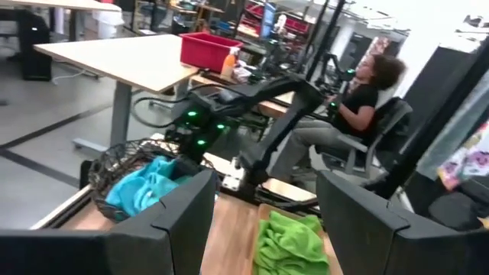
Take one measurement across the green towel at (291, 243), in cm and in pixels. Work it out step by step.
Physical span ≈ 15.7 cm
Edge pixels: (257, 243), (322, 243)
Apparent span = 322 − 257 = 65 px
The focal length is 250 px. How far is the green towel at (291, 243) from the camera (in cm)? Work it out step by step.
Depth = focal length × physical span / apparent span = 250 × 15.7 / 65 = 60.4 cm
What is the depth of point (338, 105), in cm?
202.5
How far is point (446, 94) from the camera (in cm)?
58.6
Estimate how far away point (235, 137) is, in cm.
305.8
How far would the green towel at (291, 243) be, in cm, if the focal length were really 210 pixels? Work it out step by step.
Depth = focal length × physical span / apparent span = 210 × 15.7 / 65 = 50.7 cm
